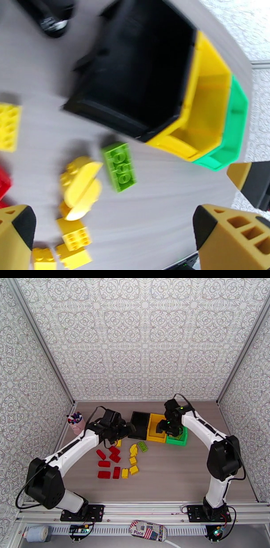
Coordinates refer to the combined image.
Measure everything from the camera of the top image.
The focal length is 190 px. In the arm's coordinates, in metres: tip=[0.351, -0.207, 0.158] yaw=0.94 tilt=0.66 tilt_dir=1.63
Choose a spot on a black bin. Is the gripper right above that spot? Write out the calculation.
Black bin: pixel (138, 84)
Going straight down, the gripper lands at: (47, 162)
Error right in the image ≈ 0.131 m
Error up in the image ≈ 0.102 m
Image right, in the arm's axes = (cos(yaw), sin(yaw)) = (cos(0.94), sin(0.94)) = (0.590, 0.808)
Image up, in the arm's axes = (-sin(yaw), cos(yaw)) = (-0.808, 0.590)
Move = error right · image right + error up · image up = 0.131 · (0.590, 0.808) + 0.102 · (-0.808, 0.590) = (-0.005, 0.166) m
Goal = tip + move = (0.351, -0.207) + (-0.005, 0.166) = (0.346, -0.041) m
Distance to move = √((-0.005)² + 0.166²) = 0.166 m
Lined up (within 0.02 m)? 0.166 ≥ 0.02, so no
